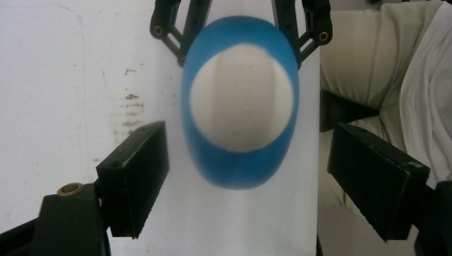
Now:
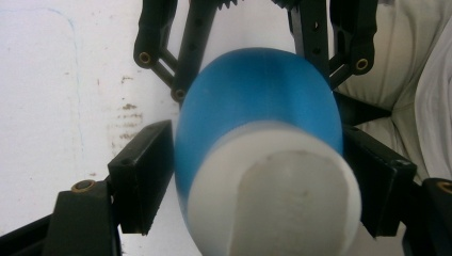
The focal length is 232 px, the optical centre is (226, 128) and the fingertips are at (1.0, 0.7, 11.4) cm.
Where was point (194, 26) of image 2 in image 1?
[196, 5]
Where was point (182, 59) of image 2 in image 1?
[186, 32]
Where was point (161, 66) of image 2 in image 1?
[169, 40]
